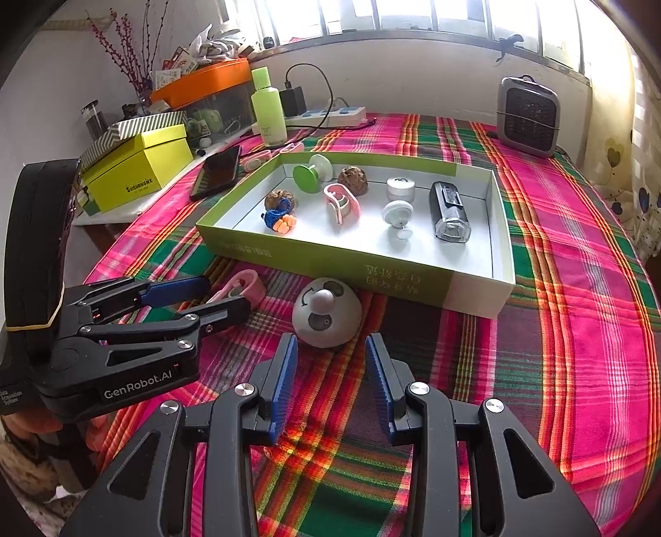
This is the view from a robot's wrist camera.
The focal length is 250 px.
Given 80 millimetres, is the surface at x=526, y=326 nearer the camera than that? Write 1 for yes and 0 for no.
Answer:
0
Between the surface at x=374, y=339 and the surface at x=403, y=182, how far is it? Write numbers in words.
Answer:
one hundred sixty-six millimetres
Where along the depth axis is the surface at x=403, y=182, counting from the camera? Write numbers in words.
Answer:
two hundred eighteen millimetres
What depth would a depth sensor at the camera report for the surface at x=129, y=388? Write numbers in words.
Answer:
seventy-one millimetres
